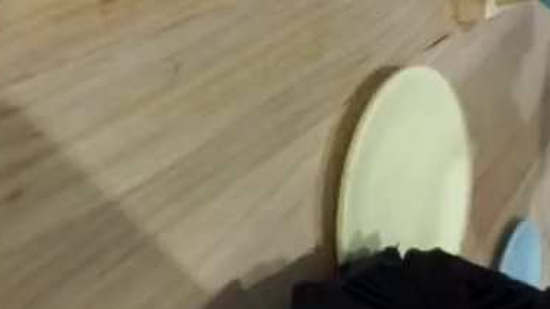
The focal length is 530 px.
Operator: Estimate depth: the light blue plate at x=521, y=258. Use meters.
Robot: About 0.395 m
